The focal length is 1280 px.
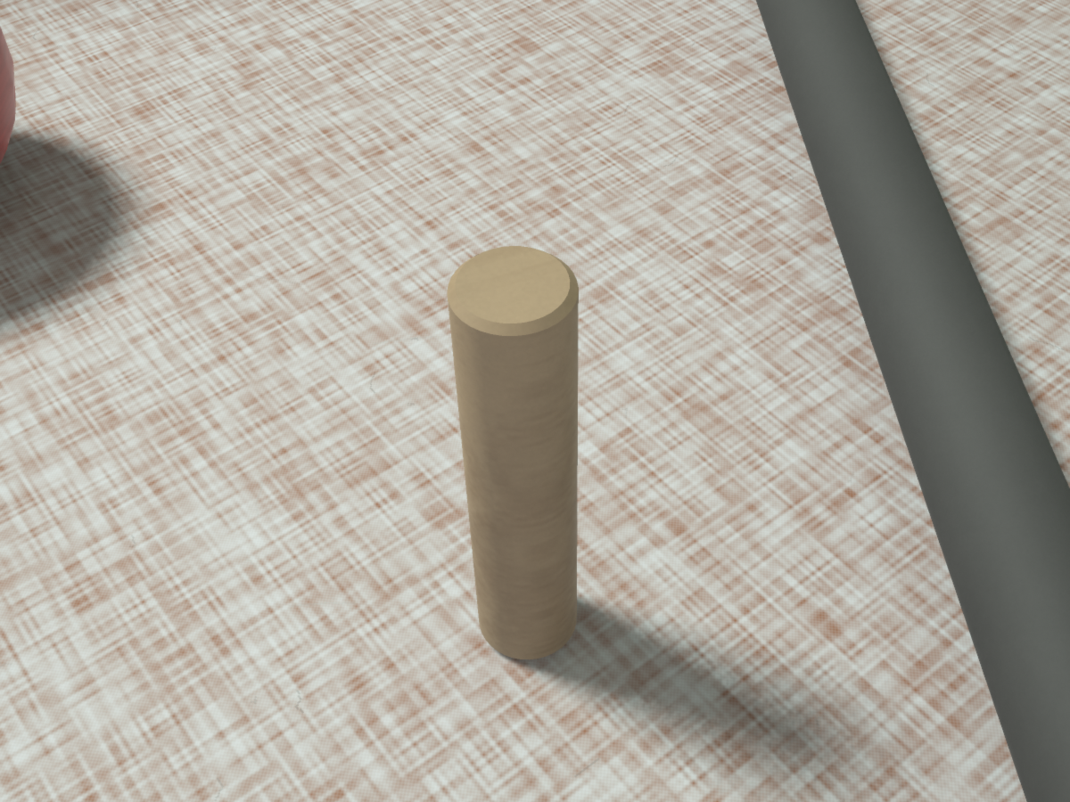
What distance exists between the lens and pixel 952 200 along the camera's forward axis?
31.9 centimetres

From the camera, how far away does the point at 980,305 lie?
26.0 centimetres

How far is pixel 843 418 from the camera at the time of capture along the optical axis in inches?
10.68

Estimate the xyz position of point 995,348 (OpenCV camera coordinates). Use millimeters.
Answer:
(90, -10, 251)

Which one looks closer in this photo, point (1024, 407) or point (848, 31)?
point (1024, 407)

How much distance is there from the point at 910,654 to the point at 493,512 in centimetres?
8.6

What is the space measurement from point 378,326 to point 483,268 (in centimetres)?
11.8

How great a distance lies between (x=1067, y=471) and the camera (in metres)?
0.260

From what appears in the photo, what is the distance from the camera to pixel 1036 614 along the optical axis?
209 mm

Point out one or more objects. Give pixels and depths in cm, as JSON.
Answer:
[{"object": "cylinder", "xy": [519, 442], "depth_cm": 18.7}]

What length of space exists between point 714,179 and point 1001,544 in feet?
0.456

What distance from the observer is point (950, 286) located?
0.856ft

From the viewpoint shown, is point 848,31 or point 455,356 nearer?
point 455,356

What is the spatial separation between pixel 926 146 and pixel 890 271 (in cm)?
8.2

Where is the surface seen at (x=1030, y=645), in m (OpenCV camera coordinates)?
(0.080, 0.040, 0.207)

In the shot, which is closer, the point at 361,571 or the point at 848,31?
the point at 361,571

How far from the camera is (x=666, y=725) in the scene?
0.733 ft

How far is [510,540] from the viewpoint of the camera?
0.674ft
